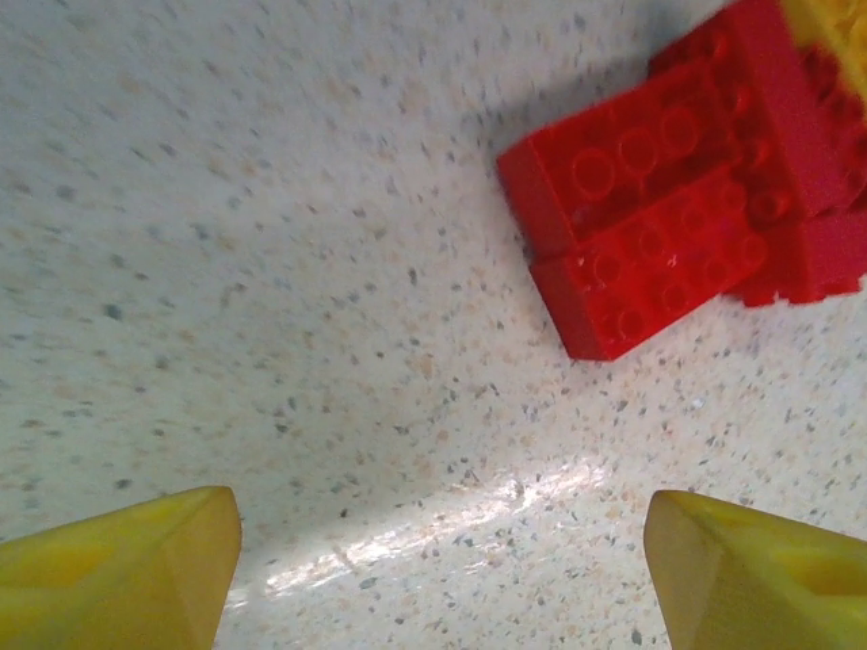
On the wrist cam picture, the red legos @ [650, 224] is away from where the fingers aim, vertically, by 3.2 centimetres up.
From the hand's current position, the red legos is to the right.
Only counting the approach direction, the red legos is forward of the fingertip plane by 7.4 centimetres.
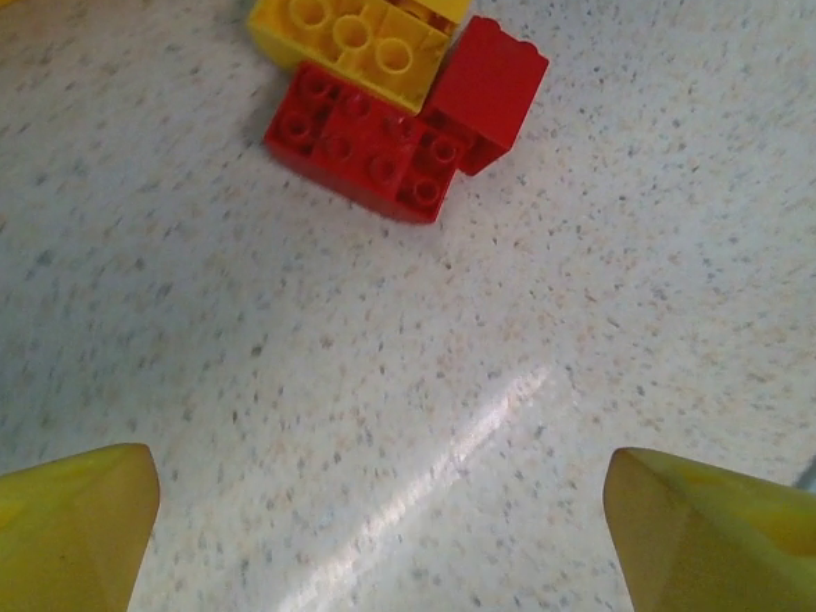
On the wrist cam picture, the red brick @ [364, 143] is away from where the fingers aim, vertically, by 3.0 centimetres up.
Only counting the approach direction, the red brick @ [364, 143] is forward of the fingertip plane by 11.5 centimetres.
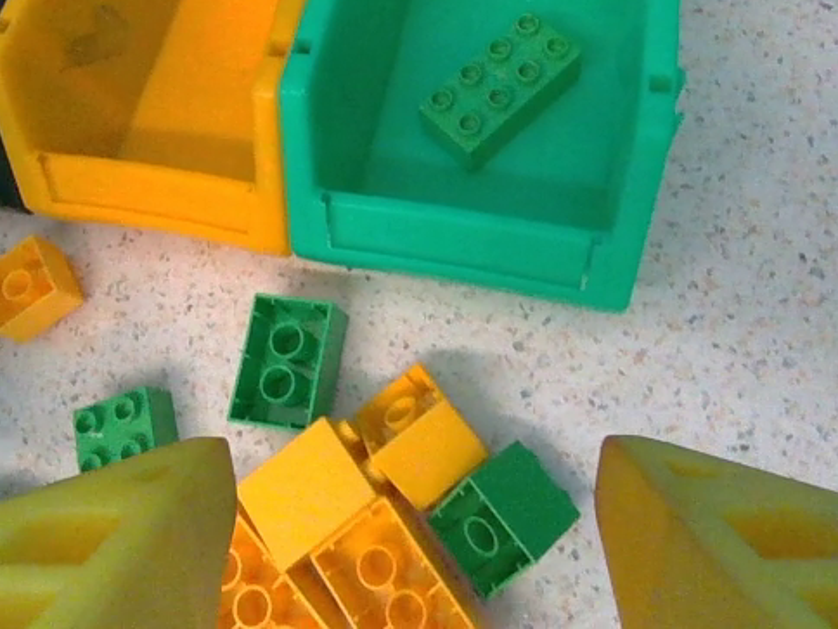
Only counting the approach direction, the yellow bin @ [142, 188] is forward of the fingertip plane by 17.1 centimetres.
